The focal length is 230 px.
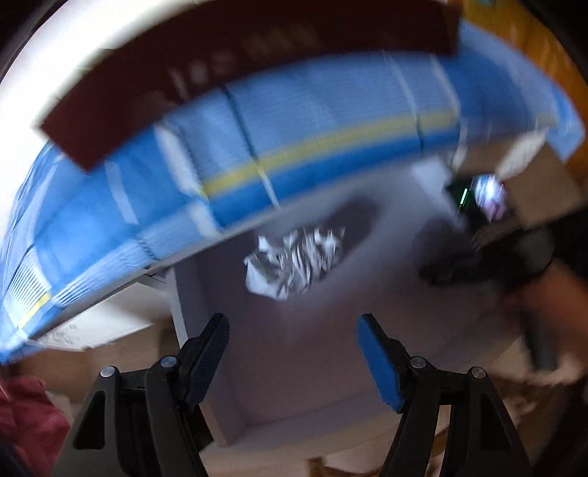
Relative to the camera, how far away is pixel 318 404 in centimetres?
26.9

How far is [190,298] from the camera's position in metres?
0.292

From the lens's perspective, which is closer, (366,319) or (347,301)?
(366,319)

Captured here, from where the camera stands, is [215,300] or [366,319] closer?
[366,319]

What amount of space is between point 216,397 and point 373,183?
41.7 cm

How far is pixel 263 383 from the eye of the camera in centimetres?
28.9

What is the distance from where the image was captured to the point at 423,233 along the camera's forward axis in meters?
0.329

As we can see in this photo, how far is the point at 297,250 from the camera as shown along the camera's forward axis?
11.87 inches

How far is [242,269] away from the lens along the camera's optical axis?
0.353m

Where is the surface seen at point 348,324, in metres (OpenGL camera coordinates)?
(0.082, -0.103, -0.306)

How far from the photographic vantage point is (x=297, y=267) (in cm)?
30.6

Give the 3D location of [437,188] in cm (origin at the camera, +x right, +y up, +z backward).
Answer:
(26.0, 11.5, -33.1)

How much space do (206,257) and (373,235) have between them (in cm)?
27.7

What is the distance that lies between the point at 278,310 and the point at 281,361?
0.076 meters

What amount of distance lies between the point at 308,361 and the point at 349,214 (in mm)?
237

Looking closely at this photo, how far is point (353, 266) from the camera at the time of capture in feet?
1.090

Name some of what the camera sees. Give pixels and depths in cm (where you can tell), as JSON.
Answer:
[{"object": "dark red panel", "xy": [219, 66]}, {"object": "white cloth", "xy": [294, 260], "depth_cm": 30.2}]

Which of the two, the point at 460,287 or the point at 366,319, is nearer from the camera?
the point at 366,319
